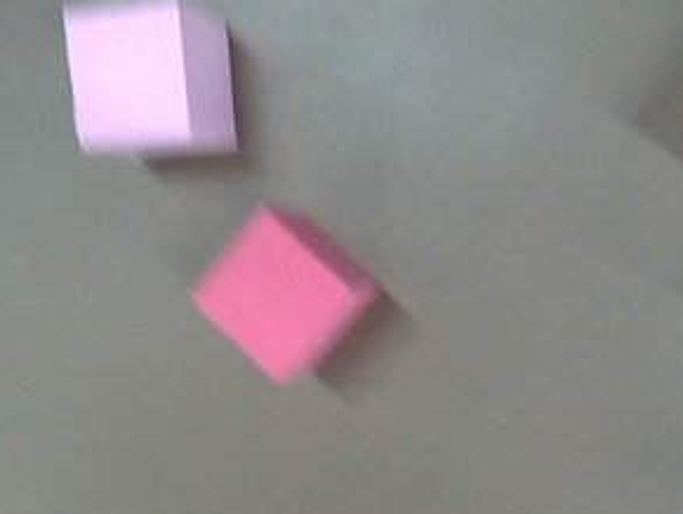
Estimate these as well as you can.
[request] Would you say pixel (469,413) sits under 27 centimeters away from the camera? (yes/no)
[reply] No.
[request] what's the real distance pixel (509,90) to pixel (50,187)
Use a full sentence.
[reply] Going straight from pixel (509,90) to pixel (50,187) covers 26.6 centimeters.
[request] What's the z-distance of pixel (130,107) from the camera? Use a full sentence.
[reply] The picture puts pixel (130,107) at a depth of 46.6 centimeters.
[request] I'm wondering how far pixel (314,60) is from pixel (1,159). Use a full sentence.
[reply] As the crow flies, pixel (1,159) to pixel (314,60) is 19.6 centimeters.
